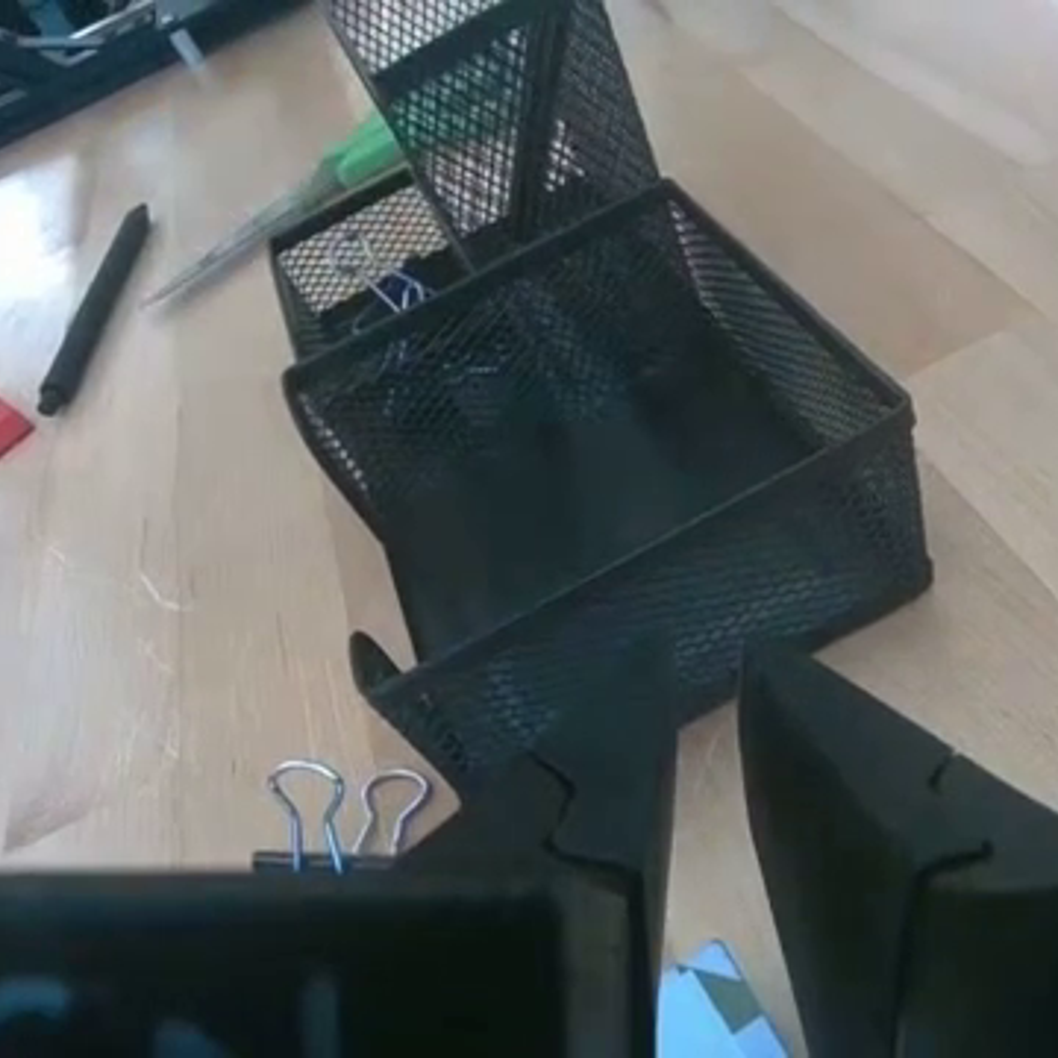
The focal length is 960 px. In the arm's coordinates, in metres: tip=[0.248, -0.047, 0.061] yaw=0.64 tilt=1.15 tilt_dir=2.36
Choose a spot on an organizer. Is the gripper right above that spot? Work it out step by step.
Organizer: pixel (606, 436)
Spot straight below the gripper: (826, 931)
Offset right in the image ≈ -0.037 m
Offset up in the image ≈ 0.131 m
Image right, in the arm's axes = (cos(yaw), sin(yaw)) = (cos(0.64), sin(0.64)) = (0.802, 0.597)
Image up, in the arm's axes = (-sin(yaw), cos(yaw)) = (-0.597, 0.802)
Move = offset right × image right + offset up × image up = -0.037 × (0.802, 0.597) + 0.131 × (-0.597, 0.802) = (-0.108, 0.083) m
New position = tip + move = (0.248, -0.047) + (-0.108, 0.083) = (0.140, 0.036) m
Distance to move = √((-0.108)² + 0.083²) = 0.136 m
Lined up (within 0.02 m)? 0.136 ≥ 0.02, so no
